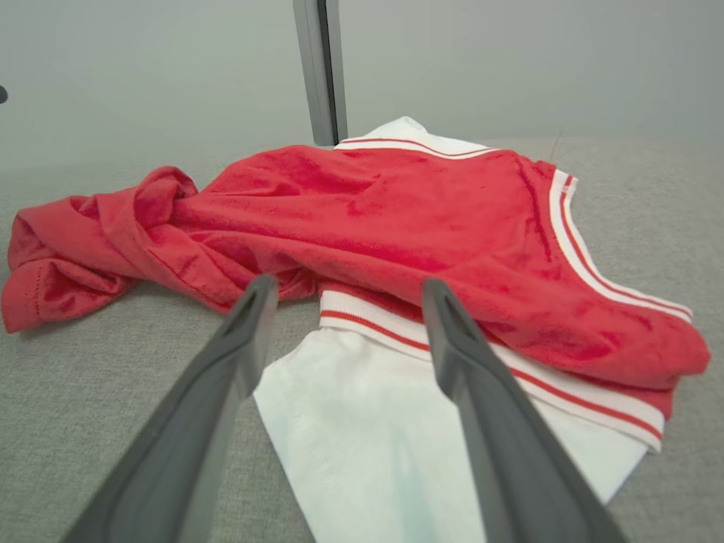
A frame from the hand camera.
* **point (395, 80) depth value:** 59 cm.
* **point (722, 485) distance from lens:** 14 cm.
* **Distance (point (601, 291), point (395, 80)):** 51 cm.
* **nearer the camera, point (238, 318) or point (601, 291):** Point (238, 318).
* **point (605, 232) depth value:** 24 cm.
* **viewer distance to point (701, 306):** 19 cm.
